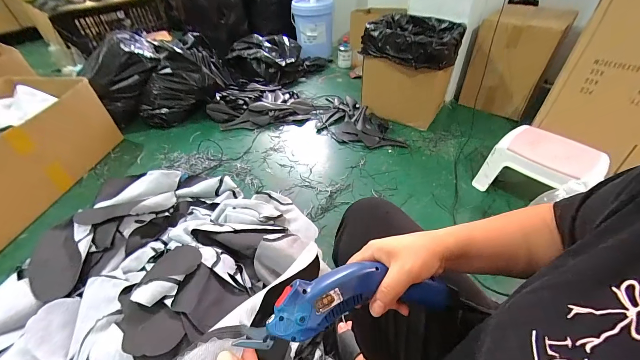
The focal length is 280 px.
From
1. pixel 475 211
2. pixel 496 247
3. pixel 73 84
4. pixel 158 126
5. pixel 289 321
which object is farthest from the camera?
pixel 158 126

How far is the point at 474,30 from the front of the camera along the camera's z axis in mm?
1359

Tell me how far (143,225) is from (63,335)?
0.350 metres

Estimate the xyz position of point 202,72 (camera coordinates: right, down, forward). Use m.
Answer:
(-0.589, -0.542, 1.401)

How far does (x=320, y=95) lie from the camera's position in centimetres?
169.2

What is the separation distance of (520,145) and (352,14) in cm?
135.3

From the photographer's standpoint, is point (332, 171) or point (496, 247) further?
point (332, 171)

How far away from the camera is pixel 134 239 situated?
0.867 m

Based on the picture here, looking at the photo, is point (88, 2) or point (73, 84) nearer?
point (73, 84)

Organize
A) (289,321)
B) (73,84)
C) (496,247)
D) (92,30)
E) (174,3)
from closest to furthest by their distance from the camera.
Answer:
(289,321) < (496,247) < (73,84) < (92,30) < (174,3)

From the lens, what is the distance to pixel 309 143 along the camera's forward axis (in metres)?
1.335

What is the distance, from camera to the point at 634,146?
101.6 cm

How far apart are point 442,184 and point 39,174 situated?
4.940ft

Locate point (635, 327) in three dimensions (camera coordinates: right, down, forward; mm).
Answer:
(190, 89, 168)

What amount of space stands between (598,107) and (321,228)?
113.1 centimetres

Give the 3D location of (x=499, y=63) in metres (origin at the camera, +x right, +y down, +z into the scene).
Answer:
(0.869, -0.566, 1.349)

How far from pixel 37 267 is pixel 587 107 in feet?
6.152

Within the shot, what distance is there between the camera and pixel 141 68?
4.342 ft

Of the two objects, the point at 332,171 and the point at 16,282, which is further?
the point at 332,171

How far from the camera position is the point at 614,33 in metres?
0.984

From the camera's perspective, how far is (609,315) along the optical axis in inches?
7.12

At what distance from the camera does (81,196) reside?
3.654ft

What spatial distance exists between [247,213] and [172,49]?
2.933 feet
